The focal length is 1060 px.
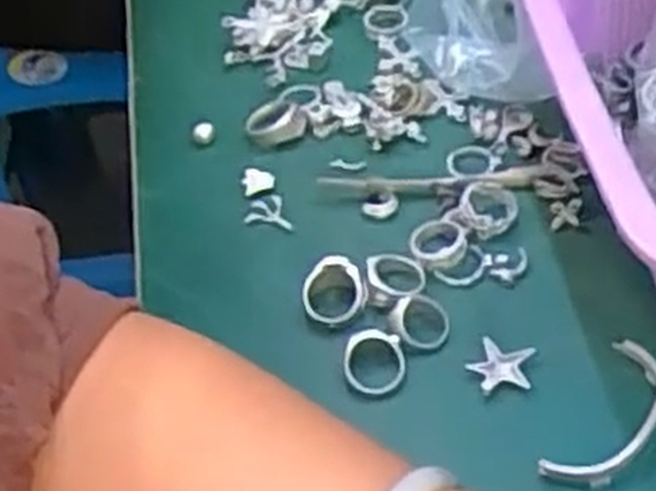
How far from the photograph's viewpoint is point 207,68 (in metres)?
0.54

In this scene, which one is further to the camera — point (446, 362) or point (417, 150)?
point (417, 150)

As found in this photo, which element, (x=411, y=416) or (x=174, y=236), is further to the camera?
(x=174, y=236)

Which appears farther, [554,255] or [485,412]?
[554,255]

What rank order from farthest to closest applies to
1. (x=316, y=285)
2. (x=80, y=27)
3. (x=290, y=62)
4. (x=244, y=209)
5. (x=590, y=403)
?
(x=80, y=27)
(x=290, y=62)
(x=244, y=209)
(x=316, y=285)
(x=590, y=403)

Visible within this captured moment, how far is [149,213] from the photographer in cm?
47.1

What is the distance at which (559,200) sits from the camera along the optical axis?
1.461ft

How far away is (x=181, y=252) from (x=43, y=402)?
0.528 feet

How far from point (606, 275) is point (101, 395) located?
21.3 cm

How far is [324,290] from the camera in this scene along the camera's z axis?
1.383 feet

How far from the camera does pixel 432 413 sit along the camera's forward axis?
1.255 ft

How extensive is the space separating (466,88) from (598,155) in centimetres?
15.1

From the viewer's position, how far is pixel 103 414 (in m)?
0.31

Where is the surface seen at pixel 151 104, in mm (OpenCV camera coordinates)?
(-86, -68, 519)

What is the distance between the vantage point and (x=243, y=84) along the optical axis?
525 millimetres

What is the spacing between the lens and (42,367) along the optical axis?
0.30m

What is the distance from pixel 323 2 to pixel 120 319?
0.897ft

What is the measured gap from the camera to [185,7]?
22.53 inches

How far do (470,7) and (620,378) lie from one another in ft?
0.76

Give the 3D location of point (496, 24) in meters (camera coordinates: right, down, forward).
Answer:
(0.087, -0.113, 0.551)

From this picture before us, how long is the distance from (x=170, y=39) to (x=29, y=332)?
0.942ft

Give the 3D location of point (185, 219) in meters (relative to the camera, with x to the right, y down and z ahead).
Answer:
(-0.063, -0.011, 0.466)

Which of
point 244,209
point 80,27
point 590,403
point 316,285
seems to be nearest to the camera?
point 590,403
